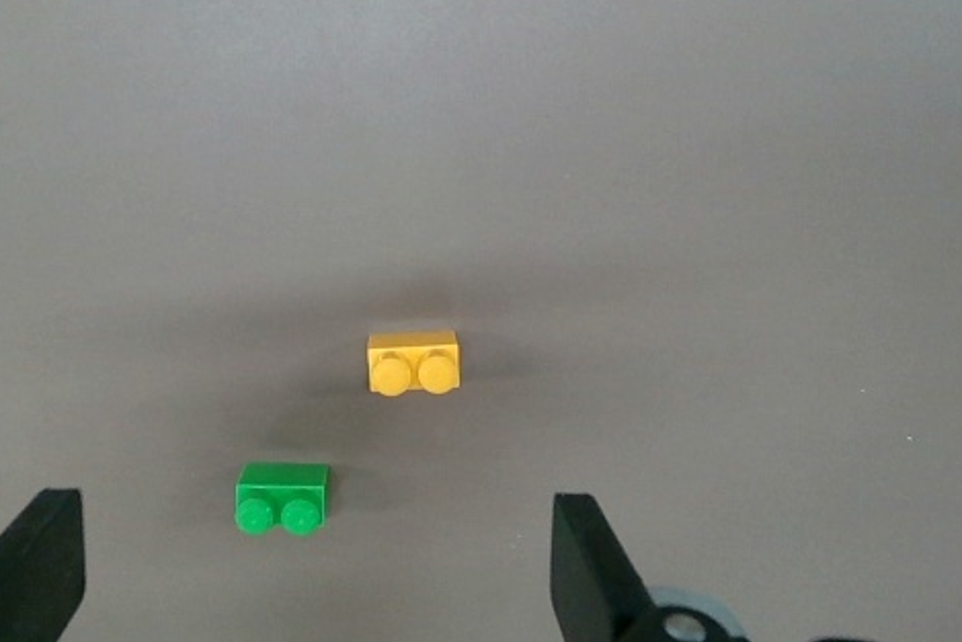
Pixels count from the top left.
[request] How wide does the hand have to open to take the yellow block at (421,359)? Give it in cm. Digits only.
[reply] 3.9
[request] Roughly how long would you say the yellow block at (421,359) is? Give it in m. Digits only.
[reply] 0.061
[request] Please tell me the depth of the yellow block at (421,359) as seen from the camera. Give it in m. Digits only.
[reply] 0.557
